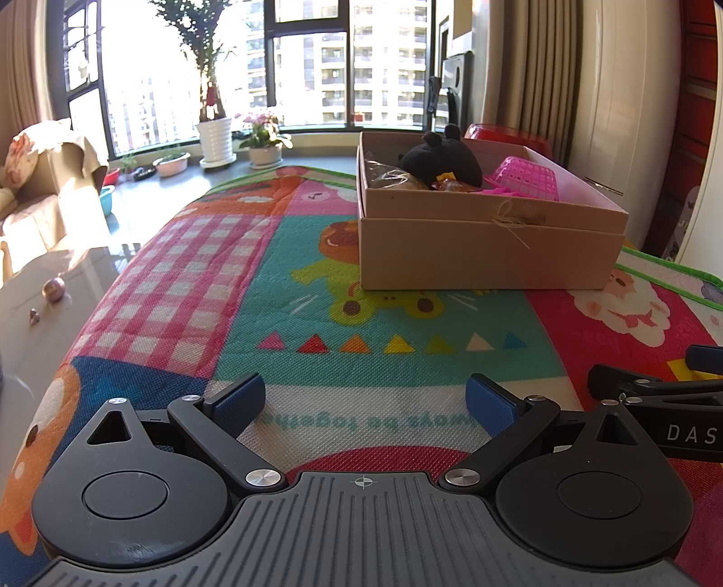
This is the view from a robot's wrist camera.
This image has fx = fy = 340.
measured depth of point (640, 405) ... 84 mm
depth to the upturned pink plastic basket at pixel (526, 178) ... 262 mm
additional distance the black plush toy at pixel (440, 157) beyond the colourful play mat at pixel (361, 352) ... 106 mm
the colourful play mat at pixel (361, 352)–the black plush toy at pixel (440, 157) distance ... 203 mm
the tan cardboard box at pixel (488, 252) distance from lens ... 204 mm
